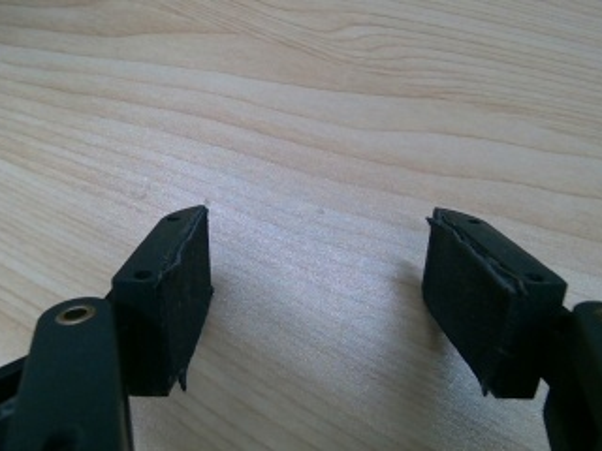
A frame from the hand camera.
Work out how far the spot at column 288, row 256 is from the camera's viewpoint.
Around 11.0cm
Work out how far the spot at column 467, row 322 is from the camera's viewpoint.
Around 7.9cm
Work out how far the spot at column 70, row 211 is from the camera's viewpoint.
Around 11.4cm
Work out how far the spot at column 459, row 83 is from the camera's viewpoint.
Around 14.6cm
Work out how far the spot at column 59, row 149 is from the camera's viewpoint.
Around 12.5cm
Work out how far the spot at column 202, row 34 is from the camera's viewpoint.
Around 15.4cm
